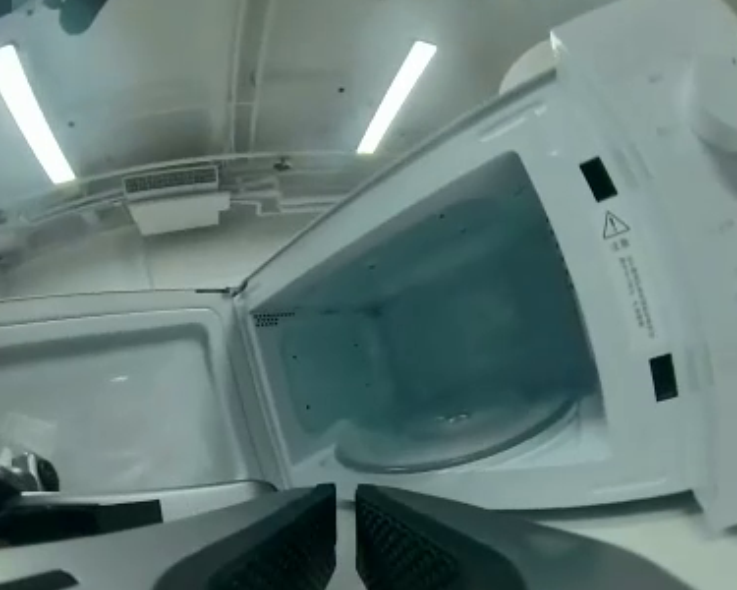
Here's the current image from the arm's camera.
How much more remote from the camera is the point at column 435, row 250 than the point at column 598, row 333? Roughly is fine. Tell me briefly.
Answer:
Around 10 in, I think.
How much more remote from the camera is the point at column 268, row 236 than the point at column 529, row 537? Roughly is fine. Tell me briefly.
Answer:
Around 138 in, I think.
How much more remote from the camera is the point at column 403, row 144 than the point at column 209, row 280? Roughly is fine. Tell me briefly.
Answer:
Around 20 in, I think.
Given 10 in, is the point at column 409, row 408 nearer the camera than that? Yes or no?
Answer:
No.
